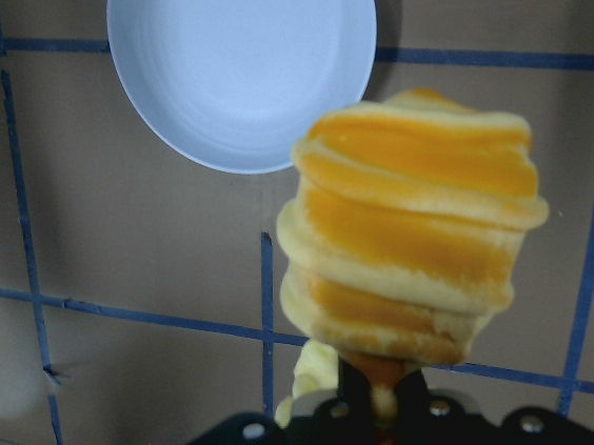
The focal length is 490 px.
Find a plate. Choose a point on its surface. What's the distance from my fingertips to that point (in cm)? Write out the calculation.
Where the fingertips would meet: at (375, 368), depth ≈ 16.0 cm
Plate: at (242, 39), depth ≈ 34.5 cm
Forward = object depth − fingertip depth = 34.5 − 16.0 = 18.5 cm
Right of the fingertips ≈ -8.0 cm
Down from the fingertips ≈ -16.6 cm
Total distance = √(forward² + right² + down²) = √(18.5² + (-8.0)² + (-16.6)²) = 26.1 cm
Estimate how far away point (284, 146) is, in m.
0.355
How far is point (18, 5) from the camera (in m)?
0.381
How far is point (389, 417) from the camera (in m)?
0.120
